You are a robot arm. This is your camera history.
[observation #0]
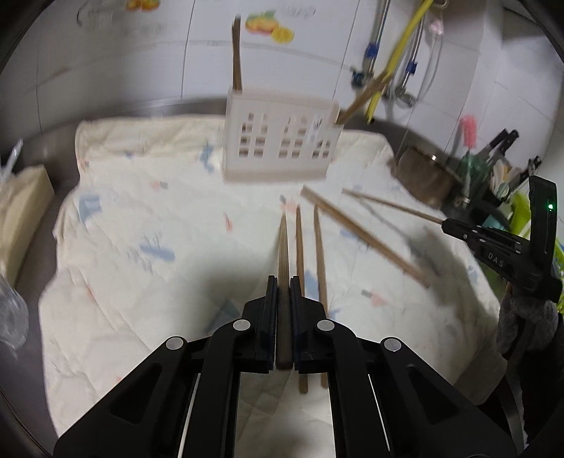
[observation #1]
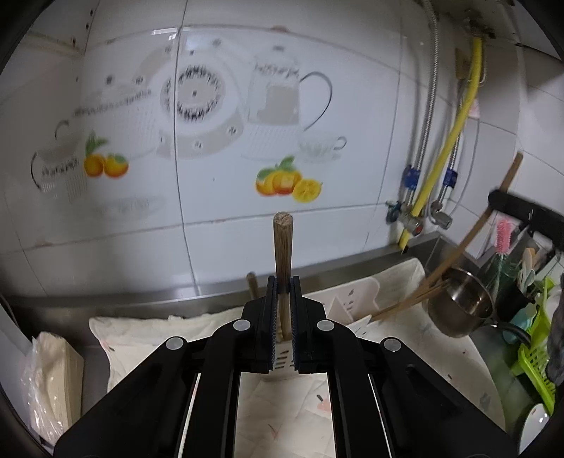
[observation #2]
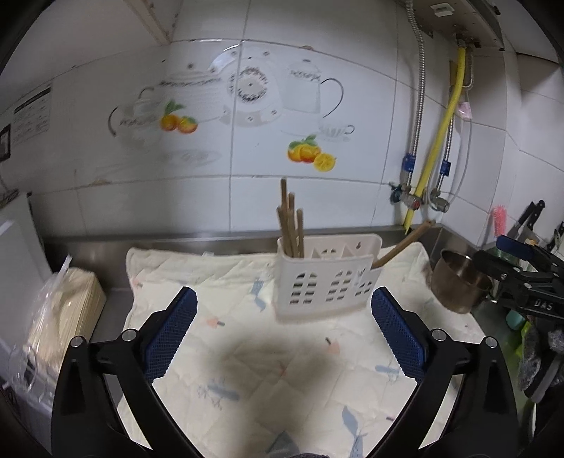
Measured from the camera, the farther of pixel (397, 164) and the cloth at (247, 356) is pixel (397, 164).
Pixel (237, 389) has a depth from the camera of 23.4 cm.
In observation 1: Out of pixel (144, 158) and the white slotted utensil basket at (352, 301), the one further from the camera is the white slotted utensil basket at (352, 301).
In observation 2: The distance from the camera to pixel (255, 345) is 31.0 cm.
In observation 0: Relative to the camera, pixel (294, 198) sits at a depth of 32.8 cm.
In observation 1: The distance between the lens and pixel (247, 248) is 32.2 cm.
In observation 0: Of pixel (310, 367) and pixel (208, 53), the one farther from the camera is pixel (208, 53).
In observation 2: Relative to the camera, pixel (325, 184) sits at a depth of 42.3 cm.
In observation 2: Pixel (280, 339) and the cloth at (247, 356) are 6.3 cm apart.
